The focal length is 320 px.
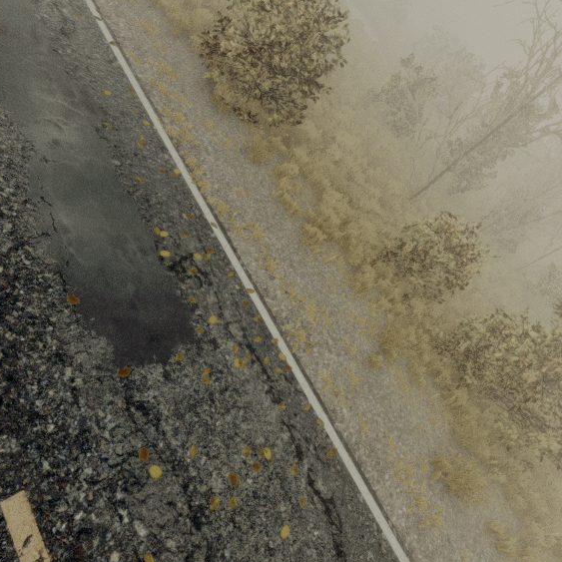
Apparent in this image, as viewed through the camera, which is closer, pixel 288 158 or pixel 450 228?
pixel 450 228

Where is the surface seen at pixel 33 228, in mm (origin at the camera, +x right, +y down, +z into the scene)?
(-3169, -676, 4208)

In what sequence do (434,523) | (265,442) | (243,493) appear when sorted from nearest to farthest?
(243,493) < (265,442) < (434,523)

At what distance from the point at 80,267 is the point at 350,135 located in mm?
10180

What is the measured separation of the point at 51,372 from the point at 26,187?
259 centimetres

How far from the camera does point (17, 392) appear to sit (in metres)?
3.33

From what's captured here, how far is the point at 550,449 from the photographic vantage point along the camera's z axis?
6235 mm

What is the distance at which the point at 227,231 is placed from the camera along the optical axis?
6273 millimetres

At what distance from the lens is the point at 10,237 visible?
13.2 ft

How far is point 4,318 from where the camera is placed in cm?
358

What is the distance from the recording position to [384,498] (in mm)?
5206

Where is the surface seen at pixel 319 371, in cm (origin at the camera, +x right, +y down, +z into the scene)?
(71, 164, 571)

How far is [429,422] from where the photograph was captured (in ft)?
21.8

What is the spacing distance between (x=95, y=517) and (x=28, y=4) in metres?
8.55

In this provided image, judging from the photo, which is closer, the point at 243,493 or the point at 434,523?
the point at 243,493

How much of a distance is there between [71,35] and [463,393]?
11.3 meters

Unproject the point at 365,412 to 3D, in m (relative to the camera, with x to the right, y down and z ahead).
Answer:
(1.60, 2.48, 5.93)

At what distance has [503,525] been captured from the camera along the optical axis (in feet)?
20.1

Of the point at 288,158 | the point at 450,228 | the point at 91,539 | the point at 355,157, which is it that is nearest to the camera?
the point at 91,539

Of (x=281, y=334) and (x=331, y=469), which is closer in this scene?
(x=331, y=469)

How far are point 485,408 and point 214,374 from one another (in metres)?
7.25

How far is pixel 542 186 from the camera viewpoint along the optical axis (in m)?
13.0

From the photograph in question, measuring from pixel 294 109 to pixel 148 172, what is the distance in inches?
165
